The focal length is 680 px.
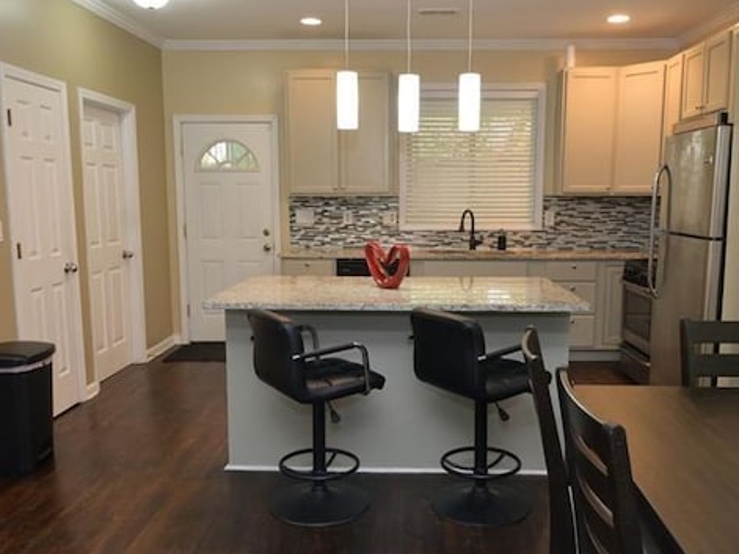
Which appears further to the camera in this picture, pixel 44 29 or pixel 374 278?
pixel 44 29

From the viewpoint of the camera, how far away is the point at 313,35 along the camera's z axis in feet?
18.5

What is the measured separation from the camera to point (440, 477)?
3.22 metres

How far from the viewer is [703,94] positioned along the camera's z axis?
174 inches

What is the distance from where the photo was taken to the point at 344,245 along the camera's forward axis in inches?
239

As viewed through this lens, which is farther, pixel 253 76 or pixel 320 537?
pixel 253 76

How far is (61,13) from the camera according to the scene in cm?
432

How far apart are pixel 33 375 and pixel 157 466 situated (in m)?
0.74

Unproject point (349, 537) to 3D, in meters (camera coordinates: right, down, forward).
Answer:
(-0.08, 1.04, 2.69)

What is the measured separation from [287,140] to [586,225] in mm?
2680

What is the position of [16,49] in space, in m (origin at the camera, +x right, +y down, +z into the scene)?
(-1.93, -1.24, 3.84)

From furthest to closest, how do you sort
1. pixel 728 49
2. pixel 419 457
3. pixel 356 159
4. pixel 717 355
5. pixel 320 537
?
pixel 356 159 → pixel 728 49 → pixel 419 457 → pixel 320 537 → pixel 717 355

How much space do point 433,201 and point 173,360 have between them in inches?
102

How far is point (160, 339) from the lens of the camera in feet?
19.3

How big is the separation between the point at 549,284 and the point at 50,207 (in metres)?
2.96

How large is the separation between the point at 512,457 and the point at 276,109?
3.94 meters

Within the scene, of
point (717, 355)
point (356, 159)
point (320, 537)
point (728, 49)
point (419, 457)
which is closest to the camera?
point (717, 355)

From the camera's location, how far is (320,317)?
3211mm

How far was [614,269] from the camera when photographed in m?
5.35

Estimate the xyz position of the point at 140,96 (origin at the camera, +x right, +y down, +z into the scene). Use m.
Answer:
(-1.81, -1.42, 5.50)

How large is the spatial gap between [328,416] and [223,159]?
11.2 feet

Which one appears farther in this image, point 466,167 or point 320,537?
point 466,167

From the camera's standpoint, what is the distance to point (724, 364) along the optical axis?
222 cm
